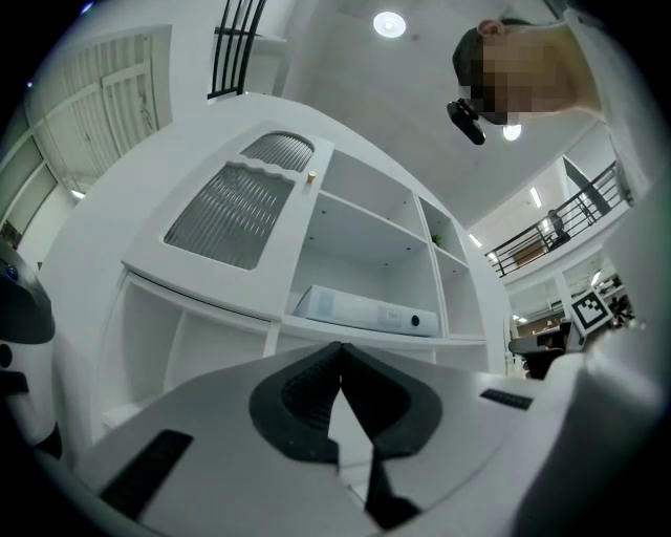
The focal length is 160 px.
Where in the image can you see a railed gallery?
(566, 217)

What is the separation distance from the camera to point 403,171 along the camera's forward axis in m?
1.487

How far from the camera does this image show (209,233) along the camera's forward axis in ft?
0.739

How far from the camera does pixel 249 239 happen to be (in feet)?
0.817

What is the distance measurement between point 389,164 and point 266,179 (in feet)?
5.094

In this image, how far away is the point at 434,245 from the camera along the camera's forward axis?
1.649 feet

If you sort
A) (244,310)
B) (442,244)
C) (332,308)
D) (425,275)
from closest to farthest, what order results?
1. (244,310)
2. (332,308)
3. (425,275)
4. (442,244)

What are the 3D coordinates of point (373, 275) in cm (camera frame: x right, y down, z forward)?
(15.6, 3.7, 64.0)

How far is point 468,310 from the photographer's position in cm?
51.4

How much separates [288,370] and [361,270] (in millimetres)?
573

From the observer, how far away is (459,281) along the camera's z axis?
0.587 metres

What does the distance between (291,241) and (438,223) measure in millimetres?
816

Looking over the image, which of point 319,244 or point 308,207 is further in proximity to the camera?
point 319,244

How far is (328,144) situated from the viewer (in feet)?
1.639

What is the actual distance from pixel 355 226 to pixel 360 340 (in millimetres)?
321

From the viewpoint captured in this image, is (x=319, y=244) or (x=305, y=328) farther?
(x=319, y=244)

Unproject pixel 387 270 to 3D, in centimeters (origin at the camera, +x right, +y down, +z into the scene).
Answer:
(21.8, 1.6, 65.2)

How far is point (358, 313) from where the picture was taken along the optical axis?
0.273 m
